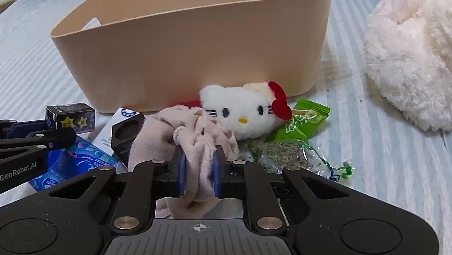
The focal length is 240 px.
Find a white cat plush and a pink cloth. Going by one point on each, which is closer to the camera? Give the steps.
White cat plush: at (252, 110), depth ≈ 20.4 cm
Pink cloth: at (189, 128), depth ≈ 14.3 cm
Comparison: 14.3 < 20.4
Answer: pink cloth
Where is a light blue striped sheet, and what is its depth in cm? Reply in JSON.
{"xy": [11, 71], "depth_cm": 41.3}
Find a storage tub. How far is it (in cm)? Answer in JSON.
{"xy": [174, 32], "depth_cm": 19.5}
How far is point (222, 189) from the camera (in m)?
0.090
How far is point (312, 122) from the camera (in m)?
0.209
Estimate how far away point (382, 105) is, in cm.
22.2
